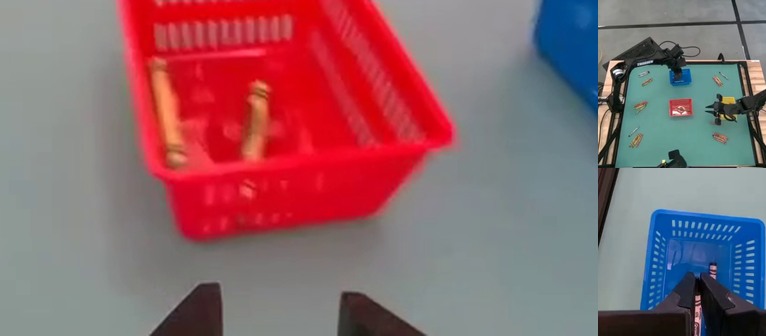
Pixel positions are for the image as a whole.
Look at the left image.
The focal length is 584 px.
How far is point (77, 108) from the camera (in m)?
0.297
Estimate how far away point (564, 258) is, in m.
0.252
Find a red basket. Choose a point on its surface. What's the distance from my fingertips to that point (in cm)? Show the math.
Where the fingertips would meet: pixel (287, 319), depth ≈ 10.9 cm
Red basket: pixel (266, 163), depth ≈ 19.9 cm
Ahead = object depth - fingertip depth = 19.9 - 10.9 = 9.0 cm
Right of the fingertips ≈ 0.2 cm
Down from the fingertips ≈ -3.8 cm
Straight-line distance = √(ahead² + right² + down²) = √(9.0² + 0.2² + (-3.8)²) = 9.8 cm
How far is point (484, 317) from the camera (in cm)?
23.1
